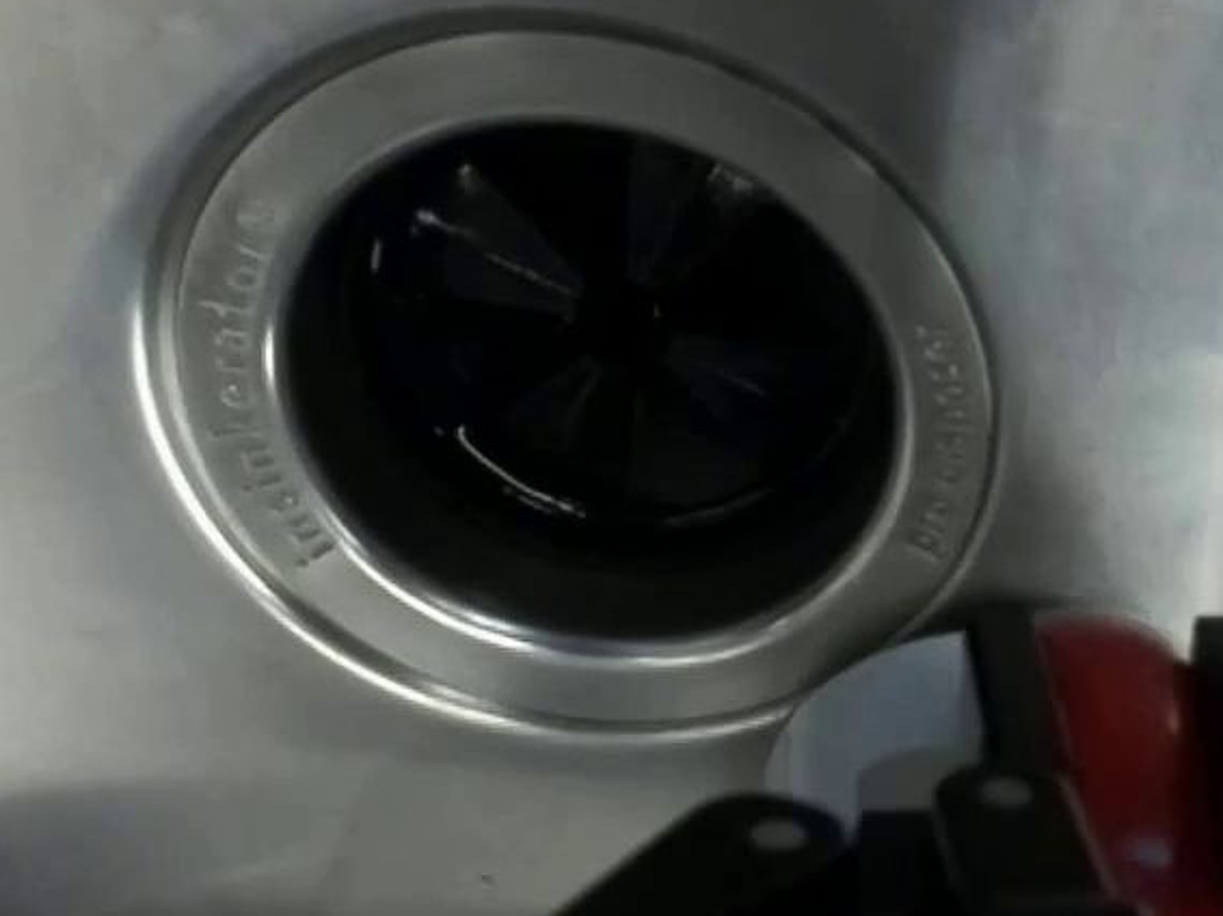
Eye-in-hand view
Query: Would a ruler show the drain seen at column 573, row 383 as wider than 10 inches?
Result: no
Query: Tell me the distance from the viewpoint to the drain seen at column 573, row 383. Report lengths in inches. Number only.
Result: 9.8
